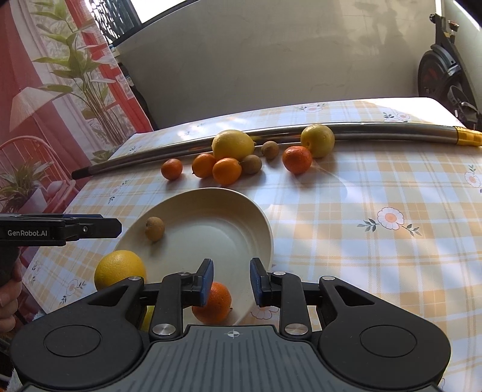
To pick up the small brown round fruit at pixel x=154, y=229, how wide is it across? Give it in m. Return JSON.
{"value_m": 0.026}
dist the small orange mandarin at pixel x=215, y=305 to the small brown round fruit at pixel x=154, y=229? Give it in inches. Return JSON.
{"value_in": 6.5}
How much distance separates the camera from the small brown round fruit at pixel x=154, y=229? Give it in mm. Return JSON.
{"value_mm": 270}
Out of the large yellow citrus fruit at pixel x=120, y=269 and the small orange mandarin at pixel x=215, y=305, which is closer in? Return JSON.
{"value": "small orange mandarin"}
